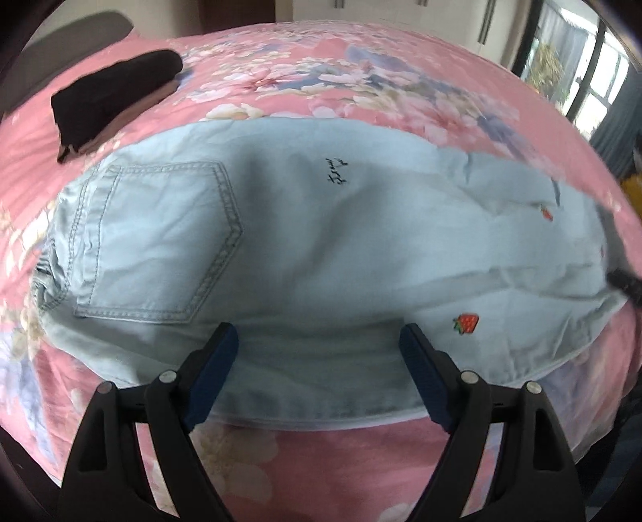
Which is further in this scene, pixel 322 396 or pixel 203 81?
pixel 203 81

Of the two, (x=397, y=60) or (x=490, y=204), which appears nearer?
(x=490, y=204)

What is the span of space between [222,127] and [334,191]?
0.308 feet

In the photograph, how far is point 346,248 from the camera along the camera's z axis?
0.433 ft

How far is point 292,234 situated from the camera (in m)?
0.132

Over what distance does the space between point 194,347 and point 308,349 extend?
0.183 feet

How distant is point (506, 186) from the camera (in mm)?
162

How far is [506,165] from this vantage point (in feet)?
0.535

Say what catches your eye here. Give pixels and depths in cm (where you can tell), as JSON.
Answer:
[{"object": "back pocket", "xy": [160, 240], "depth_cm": 12.3}, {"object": "pink floral bedspread", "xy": [361, 80], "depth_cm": 27.6}, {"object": "folded black garment", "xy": [116, 96]}]

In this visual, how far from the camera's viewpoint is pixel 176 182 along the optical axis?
132 millimetres

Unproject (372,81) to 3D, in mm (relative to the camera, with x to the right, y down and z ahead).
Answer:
(72, -256, 276)

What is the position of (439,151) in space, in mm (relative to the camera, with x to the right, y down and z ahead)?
(97, -91, 172)

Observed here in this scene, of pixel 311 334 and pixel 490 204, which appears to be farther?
pixel 490 204

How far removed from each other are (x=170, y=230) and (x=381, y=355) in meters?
0.134

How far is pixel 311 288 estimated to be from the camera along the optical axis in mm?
122

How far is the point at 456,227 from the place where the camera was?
0.465ft

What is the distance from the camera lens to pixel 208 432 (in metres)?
0.086

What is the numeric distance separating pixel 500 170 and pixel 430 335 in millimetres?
165
